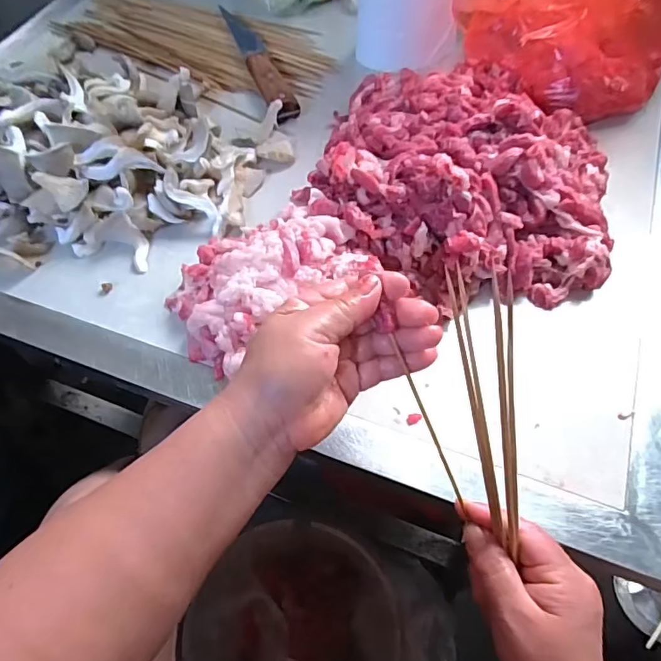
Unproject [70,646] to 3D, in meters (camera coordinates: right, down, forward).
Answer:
(-0.125, 0.151, 0.221)

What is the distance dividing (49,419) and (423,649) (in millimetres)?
742

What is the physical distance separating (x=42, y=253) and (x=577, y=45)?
579mm

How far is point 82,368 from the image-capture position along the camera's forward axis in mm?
416

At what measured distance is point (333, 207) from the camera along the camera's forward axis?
0.451m

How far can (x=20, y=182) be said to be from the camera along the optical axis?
460mm

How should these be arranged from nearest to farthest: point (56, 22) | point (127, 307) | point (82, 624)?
point (82, 624), point (127, 307), point (56, 22)

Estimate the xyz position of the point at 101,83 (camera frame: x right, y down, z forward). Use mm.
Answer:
(-257, -275, 563)

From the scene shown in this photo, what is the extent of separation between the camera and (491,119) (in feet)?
1.489

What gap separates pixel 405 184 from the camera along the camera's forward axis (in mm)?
439

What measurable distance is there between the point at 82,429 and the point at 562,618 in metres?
0.878

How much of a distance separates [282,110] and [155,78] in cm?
17.3

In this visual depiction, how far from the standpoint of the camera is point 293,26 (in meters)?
0.690

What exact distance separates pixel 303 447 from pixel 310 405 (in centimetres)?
2.7

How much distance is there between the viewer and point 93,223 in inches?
18.32

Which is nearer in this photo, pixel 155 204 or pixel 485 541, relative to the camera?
pixel 485 541

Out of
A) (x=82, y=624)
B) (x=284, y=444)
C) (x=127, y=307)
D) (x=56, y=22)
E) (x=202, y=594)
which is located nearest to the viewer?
(x=82, y=624)

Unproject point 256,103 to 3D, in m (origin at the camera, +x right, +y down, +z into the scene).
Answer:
(-0.089, -0.266, 0.601)

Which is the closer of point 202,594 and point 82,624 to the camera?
point 82,624

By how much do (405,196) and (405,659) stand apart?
0.465m

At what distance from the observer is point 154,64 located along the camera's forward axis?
0.639 meters

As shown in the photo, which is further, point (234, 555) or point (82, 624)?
point (234, 555)

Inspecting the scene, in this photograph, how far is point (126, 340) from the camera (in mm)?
419
